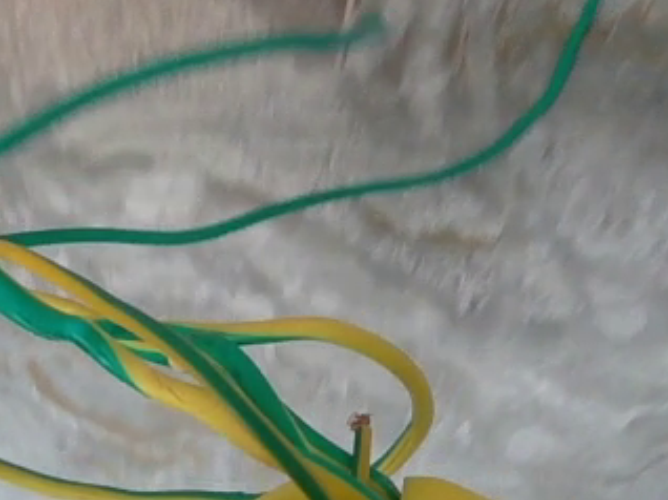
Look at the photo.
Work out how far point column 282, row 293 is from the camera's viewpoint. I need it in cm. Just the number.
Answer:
21.8
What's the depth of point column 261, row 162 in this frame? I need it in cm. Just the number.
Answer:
22.3
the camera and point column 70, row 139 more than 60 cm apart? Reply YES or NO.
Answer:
NO
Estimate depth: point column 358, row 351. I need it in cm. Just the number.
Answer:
21.0
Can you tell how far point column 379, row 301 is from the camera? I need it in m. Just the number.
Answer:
0.210
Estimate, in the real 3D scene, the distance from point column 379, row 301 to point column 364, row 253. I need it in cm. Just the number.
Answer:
1.3
